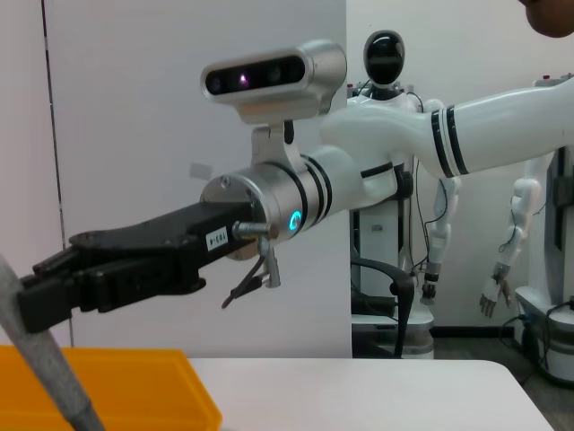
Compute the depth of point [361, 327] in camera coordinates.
Somewhere near 236.0 cm.
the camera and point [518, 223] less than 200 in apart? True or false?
true
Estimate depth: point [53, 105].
Roughly 74.5 cm.
